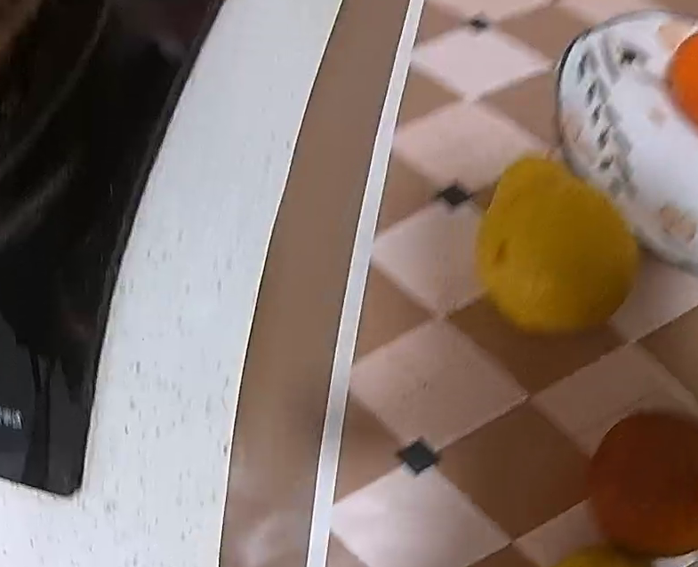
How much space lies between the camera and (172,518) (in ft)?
0.752

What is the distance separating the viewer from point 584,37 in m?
0.235

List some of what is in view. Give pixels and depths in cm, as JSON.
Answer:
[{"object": "patterned plate", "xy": [697, 222], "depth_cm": 21.2}, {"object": "checked mat", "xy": [430, 391], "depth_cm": 22.1}]

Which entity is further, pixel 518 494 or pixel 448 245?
pixel 448 245

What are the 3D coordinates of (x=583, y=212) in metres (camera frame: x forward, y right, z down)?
(0.175, 0.079, -0.027)

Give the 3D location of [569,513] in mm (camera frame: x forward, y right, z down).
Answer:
(191, 88, 90)

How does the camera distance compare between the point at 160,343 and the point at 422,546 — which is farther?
the point at 160,343

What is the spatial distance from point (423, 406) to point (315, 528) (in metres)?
0.070

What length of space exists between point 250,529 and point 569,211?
183 millimetres

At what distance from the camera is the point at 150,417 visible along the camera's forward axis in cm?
24.9

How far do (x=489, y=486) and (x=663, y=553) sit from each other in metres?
0.077

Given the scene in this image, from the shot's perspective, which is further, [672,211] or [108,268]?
[108,268]

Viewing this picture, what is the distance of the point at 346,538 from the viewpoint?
20.8 cm

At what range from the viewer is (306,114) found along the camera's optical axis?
286 mm

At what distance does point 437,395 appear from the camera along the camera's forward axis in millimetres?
220

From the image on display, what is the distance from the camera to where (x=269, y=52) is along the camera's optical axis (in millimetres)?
312

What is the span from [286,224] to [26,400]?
0.177 m

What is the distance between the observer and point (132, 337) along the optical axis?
26.6 centimetres
